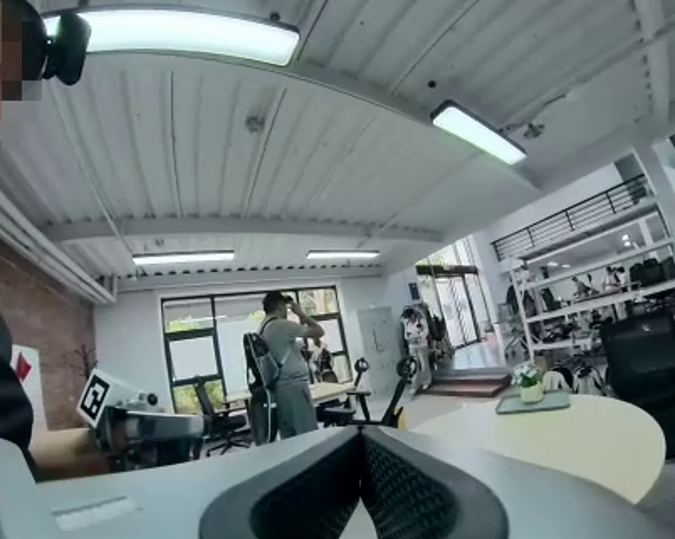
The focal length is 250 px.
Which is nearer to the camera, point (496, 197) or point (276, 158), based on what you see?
point (276, 158)

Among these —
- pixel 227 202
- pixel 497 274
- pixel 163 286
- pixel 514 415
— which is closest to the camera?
pixel 514 415

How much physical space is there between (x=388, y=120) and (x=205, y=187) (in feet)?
5.87

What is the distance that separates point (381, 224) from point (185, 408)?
4.67 m

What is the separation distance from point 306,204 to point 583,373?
3660 mm

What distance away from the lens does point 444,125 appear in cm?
159.6

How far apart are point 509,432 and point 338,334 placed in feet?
15.27

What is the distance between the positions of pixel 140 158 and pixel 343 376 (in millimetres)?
4860

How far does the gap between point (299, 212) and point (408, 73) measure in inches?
79.98

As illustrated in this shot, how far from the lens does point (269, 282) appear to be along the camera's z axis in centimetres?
500.9

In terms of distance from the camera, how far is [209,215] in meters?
2.82

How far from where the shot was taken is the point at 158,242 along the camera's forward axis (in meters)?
3.05

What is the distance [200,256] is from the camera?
2899mm

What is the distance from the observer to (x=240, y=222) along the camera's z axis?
297.3cm

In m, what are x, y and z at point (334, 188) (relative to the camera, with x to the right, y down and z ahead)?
(-0.035, -0.918, 2.868)

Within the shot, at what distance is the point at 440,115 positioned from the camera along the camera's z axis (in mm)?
1507

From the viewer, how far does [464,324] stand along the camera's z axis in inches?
206.40

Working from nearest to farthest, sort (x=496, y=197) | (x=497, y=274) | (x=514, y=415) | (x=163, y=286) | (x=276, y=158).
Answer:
(x=514, y=415), (x=276, y=158), (x=496, y=197), (x=163, y=286), (x=497, y=274)

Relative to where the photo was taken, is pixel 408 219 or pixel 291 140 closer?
pixel 291 140

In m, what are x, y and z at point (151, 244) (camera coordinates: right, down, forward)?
(-2.480, -0.395, 3.058)

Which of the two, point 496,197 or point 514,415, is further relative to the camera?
point 496,197

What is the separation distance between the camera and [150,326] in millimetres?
3879

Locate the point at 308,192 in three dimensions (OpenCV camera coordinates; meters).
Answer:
(-0.333, -0.872, 2.847)
